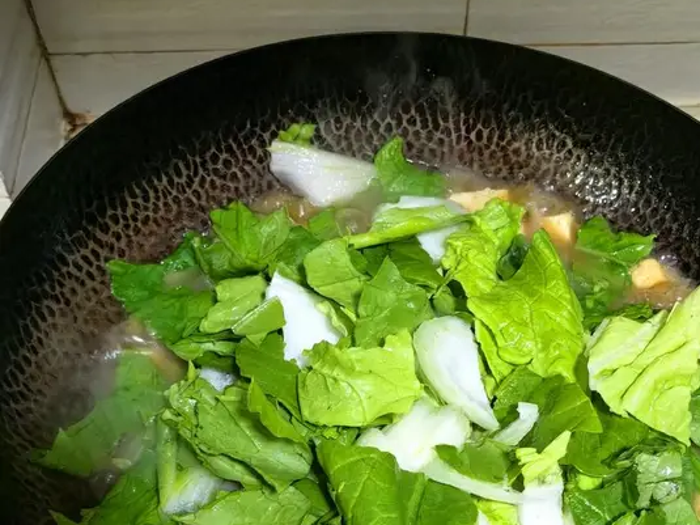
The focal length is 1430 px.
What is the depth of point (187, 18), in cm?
68.4
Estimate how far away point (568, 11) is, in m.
0.704
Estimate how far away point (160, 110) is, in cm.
57.5
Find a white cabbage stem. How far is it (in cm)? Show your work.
Pixel: (419, 435)
Edges: (356, 443), (469, 422)
Apparent size = √((469 - 356)² + (443 - 422)²) = 115 px
True size ≈ 4.3 cm
Distance = focal length × true size / apparent size = 1430 × 4.3 / 115 = 53.5 cm
